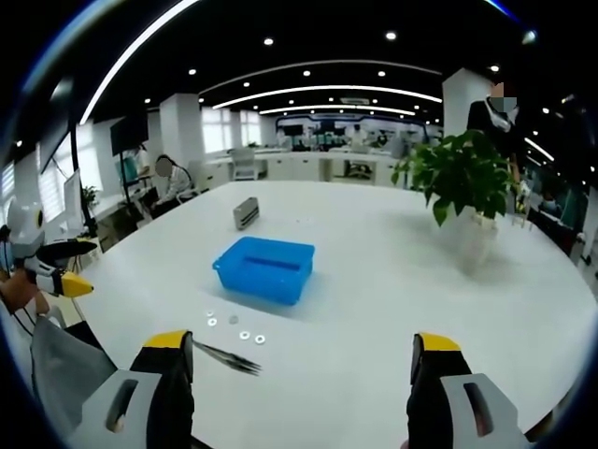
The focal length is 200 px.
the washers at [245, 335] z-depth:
26.6 centimeters.
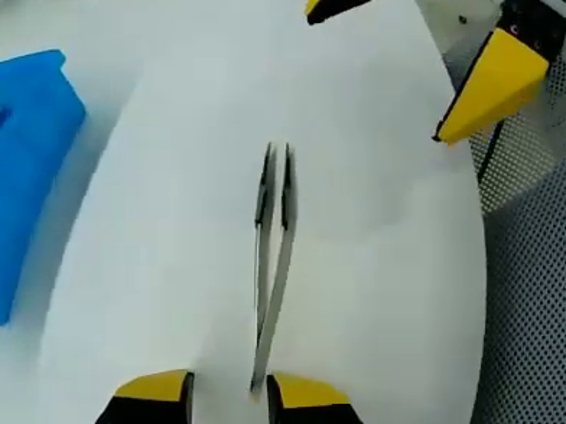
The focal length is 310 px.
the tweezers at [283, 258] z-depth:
14.2 centimeters.
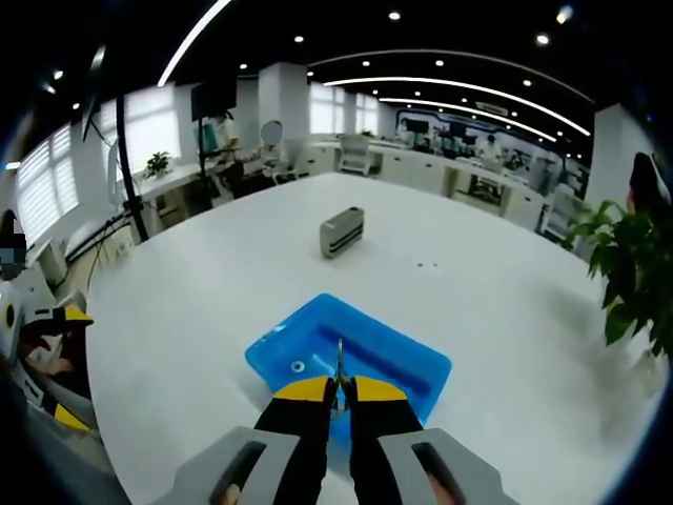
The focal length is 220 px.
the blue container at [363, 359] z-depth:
24.4 centimeters.
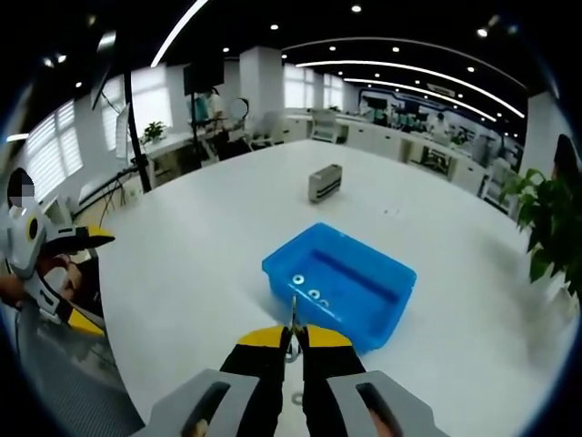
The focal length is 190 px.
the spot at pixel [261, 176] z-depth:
59.5 centimeters.
